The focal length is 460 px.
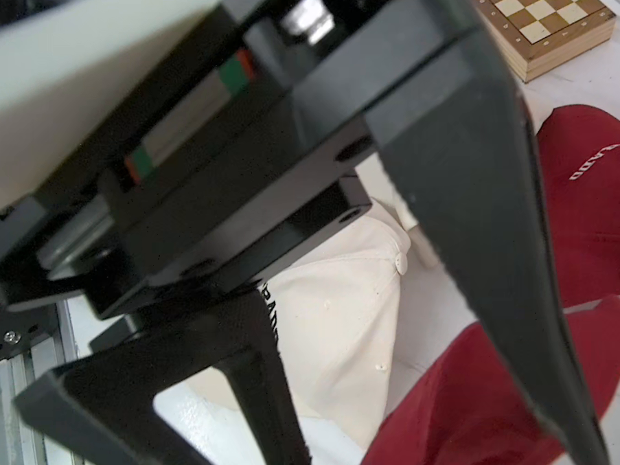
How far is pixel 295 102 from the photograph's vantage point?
71mm

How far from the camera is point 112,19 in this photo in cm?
7.2

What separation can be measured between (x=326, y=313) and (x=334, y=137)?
0.876 feet

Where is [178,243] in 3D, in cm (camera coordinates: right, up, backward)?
(-2.1, -0.2, -8.6)

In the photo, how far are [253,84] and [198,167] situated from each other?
0.02 metres

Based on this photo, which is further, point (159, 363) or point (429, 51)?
point (159, 363)

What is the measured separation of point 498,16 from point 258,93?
53.1 cm

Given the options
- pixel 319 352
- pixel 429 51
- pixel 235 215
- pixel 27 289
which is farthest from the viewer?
pixel 319 352

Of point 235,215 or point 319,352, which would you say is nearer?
point 235,215

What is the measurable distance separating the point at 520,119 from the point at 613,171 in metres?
0.33

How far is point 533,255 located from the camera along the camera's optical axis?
0.06 metres

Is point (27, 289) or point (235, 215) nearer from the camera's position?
point (235, 215)

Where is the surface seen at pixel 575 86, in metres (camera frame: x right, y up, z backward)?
(0.294, 0.153, -0.467)

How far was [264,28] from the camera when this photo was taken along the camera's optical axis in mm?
74

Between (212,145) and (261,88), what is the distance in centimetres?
1.2

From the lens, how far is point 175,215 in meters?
0.09

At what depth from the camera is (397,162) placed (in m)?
0.07

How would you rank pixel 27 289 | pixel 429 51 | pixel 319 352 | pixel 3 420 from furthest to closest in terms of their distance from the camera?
pixel 3 420, pixel 319 352, pixel 27 289, pixel 429 51

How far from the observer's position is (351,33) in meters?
0.07

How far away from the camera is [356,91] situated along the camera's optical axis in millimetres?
66

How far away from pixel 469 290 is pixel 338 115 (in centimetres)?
3.1

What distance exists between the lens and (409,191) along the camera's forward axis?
0.216ft

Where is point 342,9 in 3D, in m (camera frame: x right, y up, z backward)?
(0.005, 0.030, -0.069)
